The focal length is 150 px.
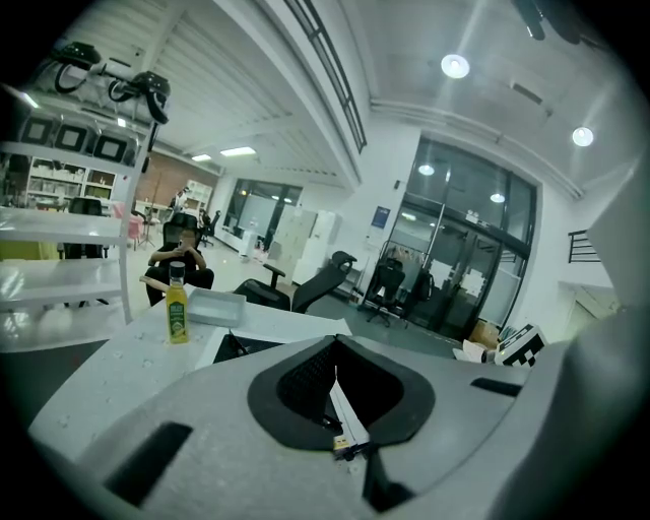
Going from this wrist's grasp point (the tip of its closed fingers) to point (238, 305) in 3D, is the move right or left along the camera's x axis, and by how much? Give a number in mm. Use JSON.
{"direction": "left", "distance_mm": 359}

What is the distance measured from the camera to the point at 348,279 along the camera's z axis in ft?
10.56

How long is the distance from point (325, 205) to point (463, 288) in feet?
12.01

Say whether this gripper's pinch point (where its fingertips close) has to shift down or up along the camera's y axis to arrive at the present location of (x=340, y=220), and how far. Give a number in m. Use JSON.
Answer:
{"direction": "up", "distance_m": 0.950}

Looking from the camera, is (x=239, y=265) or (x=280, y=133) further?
(x=239, y=265)

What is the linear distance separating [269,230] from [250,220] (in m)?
0.95

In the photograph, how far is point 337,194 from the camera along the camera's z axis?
3.42m

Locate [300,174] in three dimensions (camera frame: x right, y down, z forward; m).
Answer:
(-0.842, -2.326, 3.754)

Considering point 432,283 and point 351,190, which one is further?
point 351,190

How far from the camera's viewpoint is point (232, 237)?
4.67 m

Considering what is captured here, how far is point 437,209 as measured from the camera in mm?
2892

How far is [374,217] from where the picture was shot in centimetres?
316.0

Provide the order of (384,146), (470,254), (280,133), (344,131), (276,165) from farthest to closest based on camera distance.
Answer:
(276,165)
(384,146)
(470,254)
(280,133)
(344,131)

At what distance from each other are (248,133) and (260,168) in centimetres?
252.6

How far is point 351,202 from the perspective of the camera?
3.31 m

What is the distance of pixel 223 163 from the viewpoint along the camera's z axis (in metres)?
3.78

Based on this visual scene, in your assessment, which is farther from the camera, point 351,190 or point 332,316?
point 351,190

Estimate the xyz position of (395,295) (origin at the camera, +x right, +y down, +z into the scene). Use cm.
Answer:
(109.9, 58.7, 250.8)

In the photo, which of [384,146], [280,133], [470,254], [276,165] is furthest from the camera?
[276,165]

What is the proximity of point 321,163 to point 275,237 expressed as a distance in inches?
77.12

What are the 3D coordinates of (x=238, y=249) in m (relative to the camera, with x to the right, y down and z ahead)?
(-2.987, -0.374, 4.474)

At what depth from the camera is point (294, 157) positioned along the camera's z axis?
10.075ft

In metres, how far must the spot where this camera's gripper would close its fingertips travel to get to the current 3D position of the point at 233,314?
0.51

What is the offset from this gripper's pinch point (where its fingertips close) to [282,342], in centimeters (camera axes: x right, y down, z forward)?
(-12.2, 13.9, 21.7)

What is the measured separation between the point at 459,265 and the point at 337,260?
311.0cm

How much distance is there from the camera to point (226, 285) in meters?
2.32

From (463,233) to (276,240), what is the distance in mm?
4215
